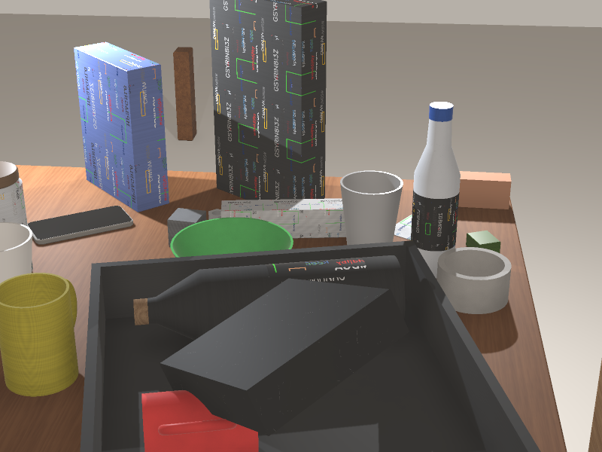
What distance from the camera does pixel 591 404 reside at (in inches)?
91.85

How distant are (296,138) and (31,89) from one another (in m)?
3.387

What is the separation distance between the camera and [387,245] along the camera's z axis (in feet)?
4.128

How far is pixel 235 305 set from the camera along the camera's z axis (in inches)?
44.73

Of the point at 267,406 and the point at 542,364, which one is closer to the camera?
the point at 267,406

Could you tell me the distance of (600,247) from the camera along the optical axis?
3.087 metres

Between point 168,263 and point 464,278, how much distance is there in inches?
14.32

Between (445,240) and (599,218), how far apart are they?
2118 millimetres

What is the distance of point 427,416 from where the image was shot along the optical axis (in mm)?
1052

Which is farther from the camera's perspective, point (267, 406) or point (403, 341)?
point (403, 341)

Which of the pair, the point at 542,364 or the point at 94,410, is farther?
the point at 542,364

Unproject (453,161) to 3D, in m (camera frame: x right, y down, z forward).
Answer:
(0.195, -0.082, 1.288)

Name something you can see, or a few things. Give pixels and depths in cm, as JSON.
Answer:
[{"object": "phone", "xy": [79, 224], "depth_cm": 147.5}, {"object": "box", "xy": [123, 124], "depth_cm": 149.6}]

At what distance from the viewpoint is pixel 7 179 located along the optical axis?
49.95 inches

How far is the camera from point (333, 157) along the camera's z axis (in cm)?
378.6

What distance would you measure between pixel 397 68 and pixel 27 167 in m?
3.372

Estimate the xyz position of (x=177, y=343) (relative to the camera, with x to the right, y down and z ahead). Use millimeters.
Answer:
(-146, 138, 1185)

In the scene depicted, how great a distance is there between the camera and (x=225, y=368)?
2.990 ft
